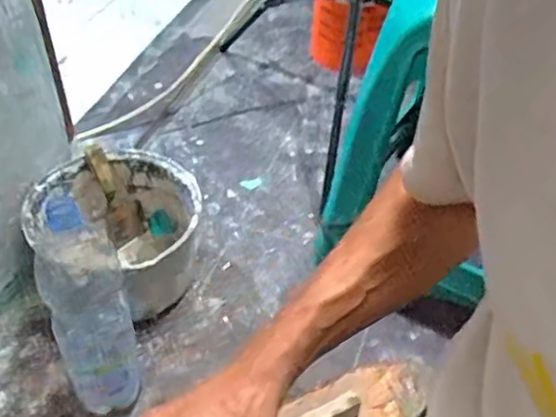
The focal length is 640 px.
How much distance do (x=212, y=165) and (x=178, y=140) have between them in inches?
3.76

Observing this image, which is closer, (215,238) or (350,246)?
(350,246)

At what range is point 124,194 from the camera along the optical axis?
38.96 inches

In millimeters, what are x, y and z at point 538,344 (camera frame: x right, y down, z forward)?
(121, 63, 294)

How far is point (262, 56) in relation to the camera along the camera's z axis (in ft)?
4.679

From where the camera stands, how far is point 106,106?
124.4 cm

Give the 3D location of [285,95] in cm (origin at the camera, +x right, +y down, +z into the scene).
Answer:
(1.7, -23.7, 134.0)

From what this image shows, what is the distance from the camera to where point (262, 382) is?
17.50 inches

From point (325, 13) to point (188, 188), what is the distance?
2.003ft

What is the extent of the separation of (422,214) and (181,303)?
1.766 feet

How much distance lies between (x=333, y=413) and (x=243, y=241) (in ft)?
1.160

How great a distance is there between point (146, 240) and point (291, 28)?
0.705m

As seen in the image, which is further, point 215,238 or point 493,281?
point 215,238

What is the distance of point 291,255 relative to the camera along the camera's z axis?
1021 mm

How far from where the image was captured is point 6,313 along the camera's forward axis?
0.914 m

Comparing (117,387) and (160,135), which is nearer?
(117,387)

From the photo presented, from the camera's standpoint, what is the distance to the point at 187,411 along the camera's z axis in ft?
1.410

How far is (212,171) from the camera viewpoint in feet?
3.807

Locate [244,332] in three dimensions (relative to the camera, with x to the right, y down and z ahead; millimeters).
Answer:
(-49, 180, 922)

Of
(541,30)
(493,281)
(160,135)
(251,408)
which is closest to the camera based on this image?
(541,30)

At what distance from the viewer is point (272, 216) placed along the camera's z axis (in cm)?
107.9

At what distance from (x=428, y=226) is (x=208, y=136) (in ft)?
2.634

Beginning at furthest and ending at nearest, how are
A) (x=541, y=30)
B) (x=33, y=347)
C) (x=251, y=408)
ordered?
(x=33, y=347) > (x=251, y=408) > (x=541, y=30)
